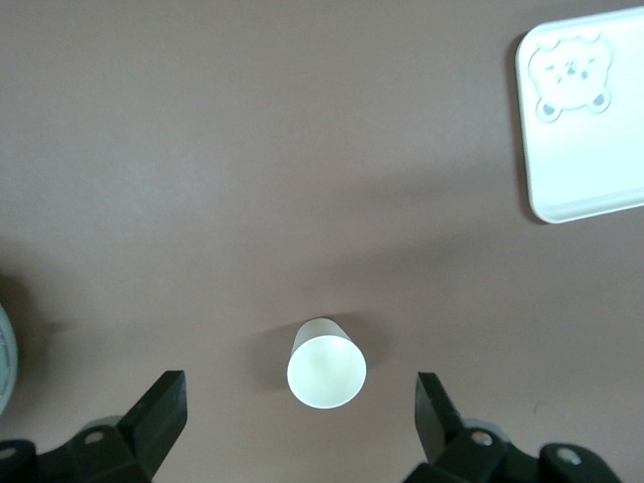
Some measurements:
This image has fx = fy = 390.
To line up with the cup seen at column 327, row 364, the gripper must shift right.
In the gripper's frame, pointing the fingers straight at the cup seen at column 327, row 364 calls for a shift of 1 centimetre right and 7 centimetres down.
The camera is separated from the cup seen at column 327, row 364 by 38 centimetres.
